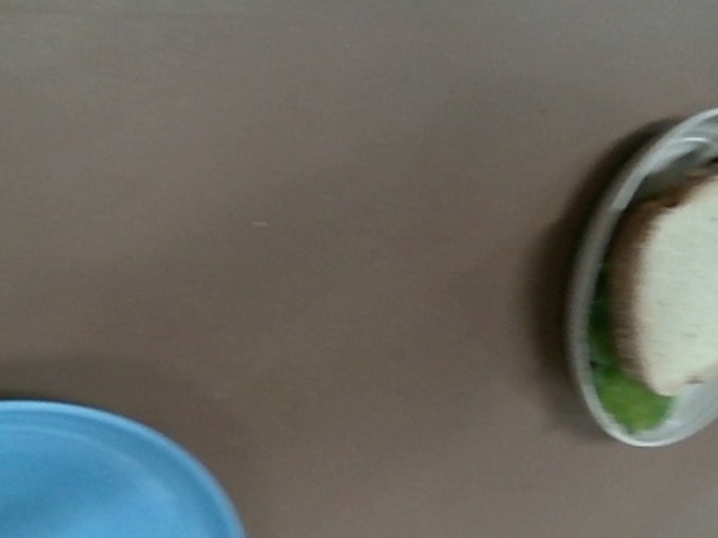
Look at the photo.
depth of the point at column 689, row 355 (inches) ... 15
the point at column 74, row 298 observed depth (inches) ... 10
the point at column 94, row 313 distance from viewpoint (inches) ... 10
